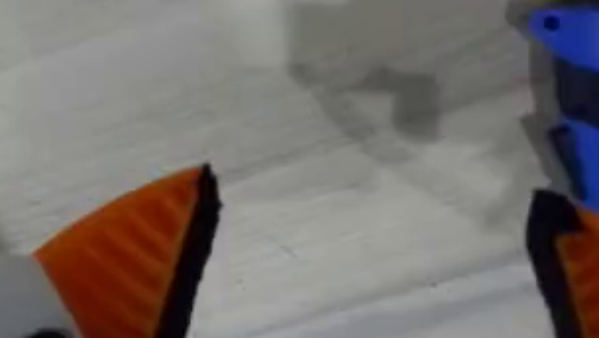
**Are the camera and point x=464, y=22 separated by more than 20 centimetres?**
yes

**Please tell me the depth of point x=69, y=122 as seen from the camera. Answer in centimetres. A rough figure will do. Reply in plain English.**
The distance between the lens and point x=69, y=122 is 37 centimetres.

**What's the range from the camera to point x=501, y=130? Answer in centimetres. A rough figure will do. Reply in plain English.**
The z-distance from the camera to point x=501, y=130 is 34 centimetres.

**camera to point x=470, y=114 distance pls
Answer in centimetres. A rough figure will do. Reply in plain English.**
Point x=470, y=114 lies at roughly 34 centimetres from the camera.

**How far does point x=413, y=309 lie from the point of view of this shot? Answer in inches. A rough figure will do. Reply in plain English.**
The camera sees point x=413, y=309 at a depth of 15 inches.

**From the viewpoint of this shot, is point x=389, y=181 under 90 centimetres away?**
yes

